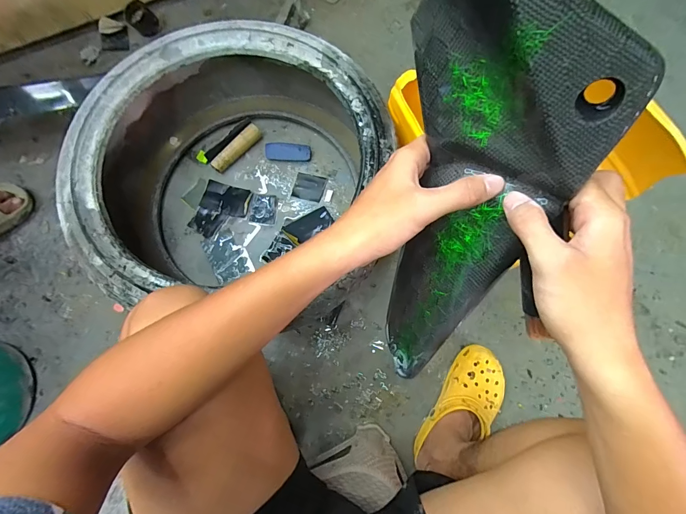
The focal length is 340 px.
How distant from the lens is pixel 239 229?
0.781m

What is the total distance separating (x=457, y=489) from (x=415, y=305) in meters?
0.226

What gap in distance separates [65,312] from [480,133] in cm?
88.9

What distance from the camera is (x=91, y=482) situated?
211mm

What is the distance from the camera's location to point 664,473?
187 millimetres

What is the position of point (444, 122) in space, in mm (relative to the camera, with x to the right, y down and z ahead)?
(74, -98, 243)

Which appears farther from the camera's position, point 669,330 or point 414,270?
point 669,330

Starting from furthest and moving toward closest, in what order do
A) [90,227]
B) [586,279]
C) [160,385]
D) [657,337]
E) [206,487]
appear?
[657,337] > [90,227] > [206,487] > [160,385] > [586,279]

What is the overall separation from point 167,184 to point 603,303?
2.782 ft

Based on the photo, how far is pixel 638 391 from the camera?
0.623 feet

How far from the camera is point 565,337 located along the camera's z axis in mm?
204

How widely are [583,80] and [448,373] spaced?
0.611 m

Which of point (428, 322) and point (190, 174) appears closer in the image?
point (428, 322)

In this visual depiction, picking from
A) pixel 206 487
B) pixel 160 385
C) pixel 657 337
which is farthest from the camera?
pixel 657 337

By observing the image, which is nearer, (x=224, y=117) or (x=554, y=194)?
(x=554, y=194)

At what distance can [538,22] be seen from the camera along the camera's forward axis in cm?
17.4

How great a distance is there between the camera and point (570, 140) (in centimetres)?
20.1

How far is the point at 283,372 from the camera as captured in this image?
2.309 ft

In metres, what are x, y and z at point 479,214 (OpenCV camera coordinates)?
(0.103, -0.033, 0.255)

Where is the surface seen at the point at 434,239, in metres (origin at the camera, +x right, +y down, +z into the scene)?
(0.078, -0.015, 0.286)

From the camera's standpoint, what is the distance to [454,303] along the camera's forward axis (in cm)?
29.7

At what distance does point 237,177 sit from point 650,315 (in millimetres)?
976

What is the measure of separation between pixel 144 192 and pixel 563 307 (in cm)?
81.6
